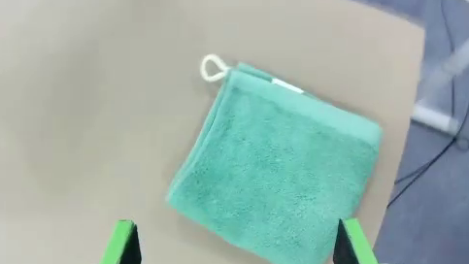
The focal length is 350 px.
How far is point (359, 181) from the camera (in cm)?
32.6
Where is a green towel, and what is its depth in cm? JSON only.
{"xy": [278, 165], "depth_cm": 34.9}
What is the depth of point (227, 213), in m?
0.345
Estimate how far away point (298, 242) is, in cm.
32.8
